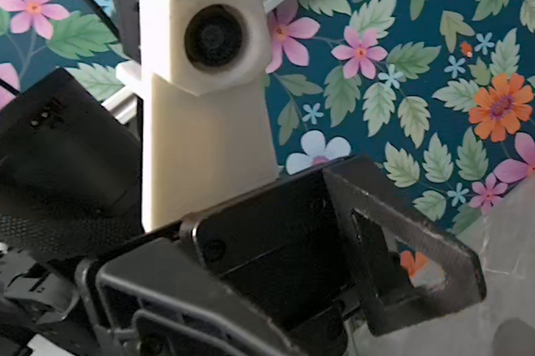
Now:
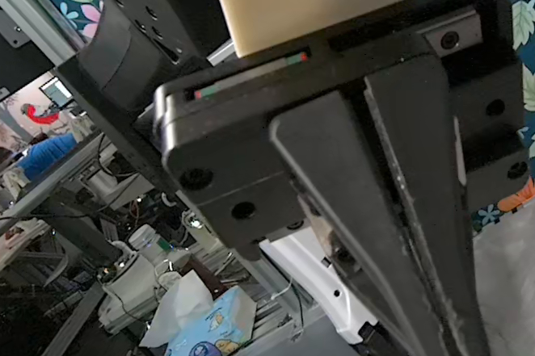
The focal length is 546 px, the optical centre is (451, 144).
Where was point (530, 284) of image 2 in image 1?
out of view
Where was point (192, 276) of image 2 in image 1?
out of view
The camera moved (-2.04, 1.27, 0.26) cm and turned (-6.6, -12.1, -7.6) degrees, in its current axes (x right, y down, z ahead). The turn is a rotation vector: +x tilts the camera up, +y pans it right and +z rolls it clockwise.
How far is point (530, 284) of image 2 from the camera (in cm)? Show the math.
Match in image 1: out of view, so can't triangulate
Estimated depth ≈ 63.9 cm
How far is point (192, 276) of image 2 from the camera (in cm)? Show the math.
Match in image 1: out of view, so can't triangulate
Estimated depth ≈ 90.2 cm
